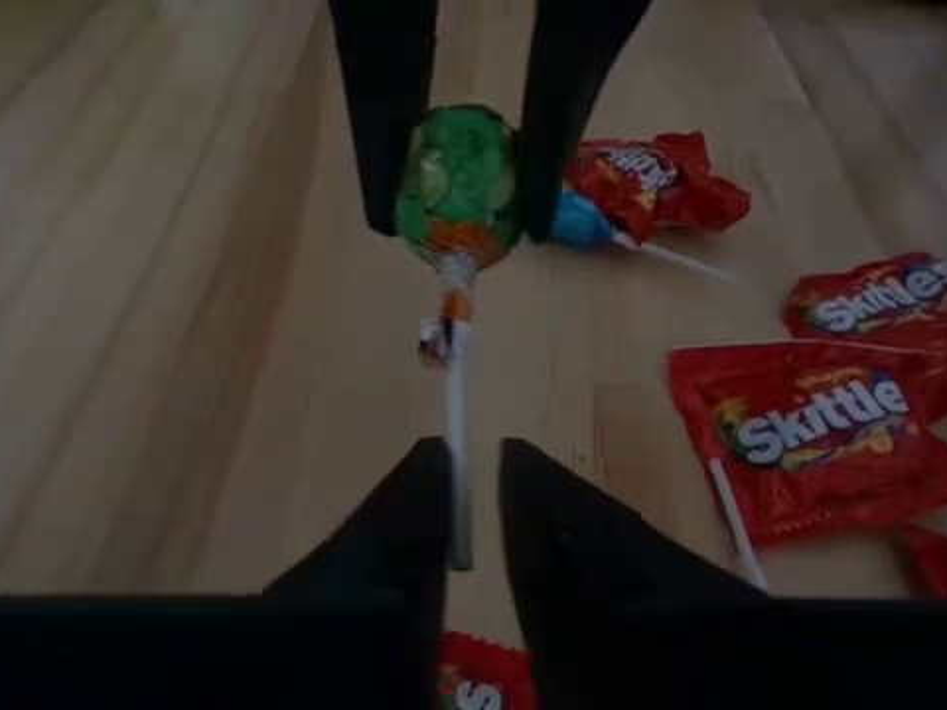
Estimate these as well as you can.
> If a lamp at the camera lit two equally pale objects, which would get more light, the green lollipop at 460,188 or the blue lollipop at 582,217?
the green lollipop
> If the blue lollipop at 582,217 and the green lollipop at 460,188 swapped places, would the blue lollipop at 582,217 end up closer to the camera than it is now?
yes
